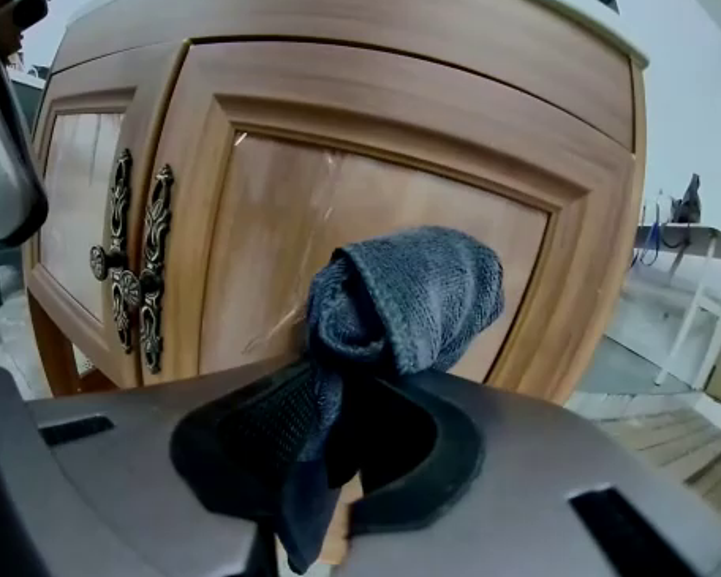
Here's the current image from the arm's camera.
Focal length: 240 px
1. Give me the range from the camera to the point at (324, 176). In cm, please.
~10.3 centimeters.
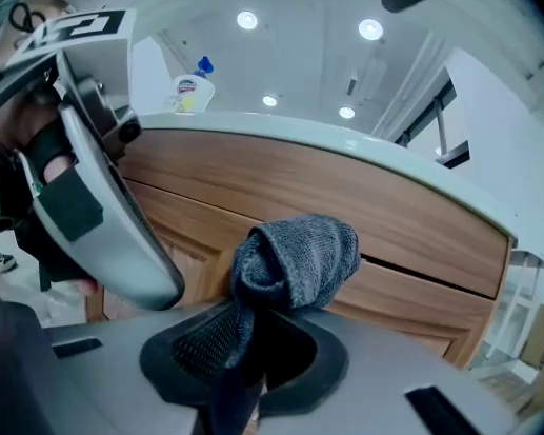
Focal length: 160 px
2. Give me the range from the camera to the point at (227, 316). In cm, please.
~8.2 centimeters.
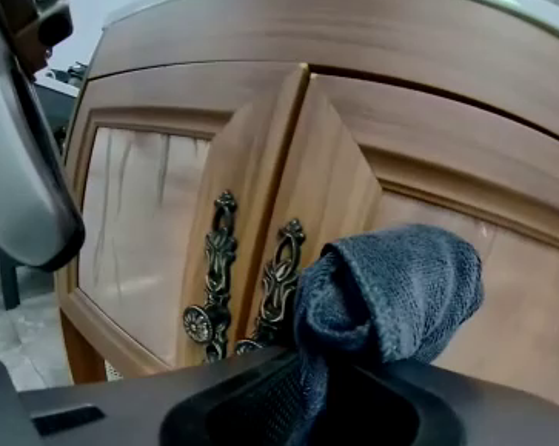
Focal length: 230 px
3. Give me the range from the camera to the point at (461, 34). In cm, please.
~8.1 centimeters.
